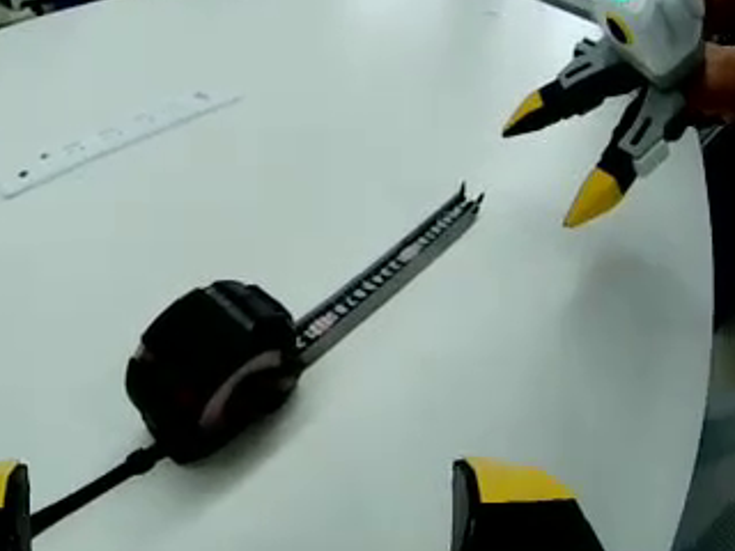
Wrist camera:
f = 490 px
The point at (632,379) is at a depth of 32.7 cm.
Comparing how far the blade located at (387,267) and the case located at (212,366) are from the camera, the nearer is the case.
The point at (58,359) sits 24.9 cm from the camera.
